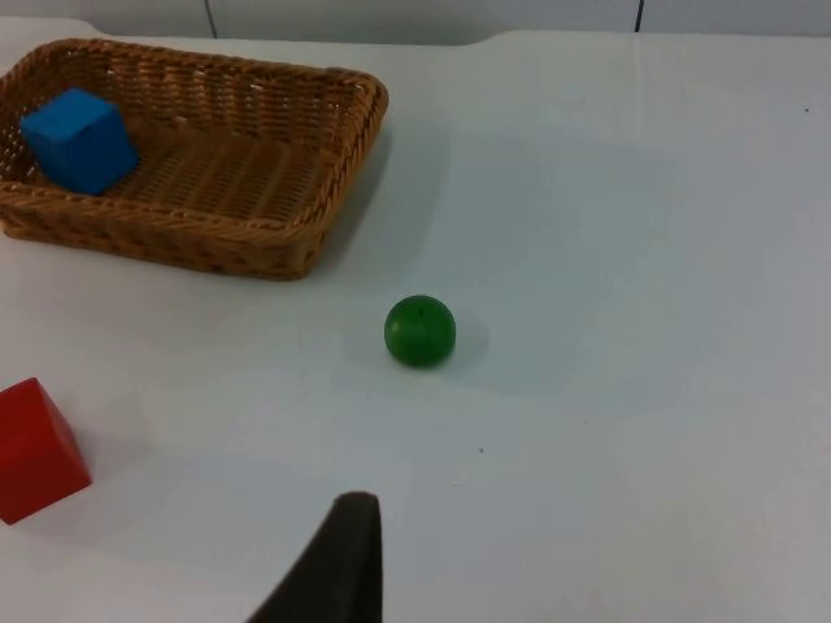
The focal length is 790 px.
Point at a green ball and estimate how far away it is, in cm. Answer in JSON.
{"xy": [420, 330], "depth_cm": 45.6}
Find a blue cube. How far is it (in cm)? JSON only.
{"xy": [79, 139], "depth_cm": 55.0}
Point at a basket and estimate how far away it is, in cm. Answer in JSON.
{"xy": [260, 255], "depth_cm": 50.4}
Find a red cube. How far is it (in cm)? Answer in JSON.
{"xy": [33, 448], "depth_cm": 39.7}
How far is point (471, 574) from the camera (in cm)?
39.1
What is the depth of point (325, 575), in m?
0.091
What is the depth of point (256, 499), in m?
0.426
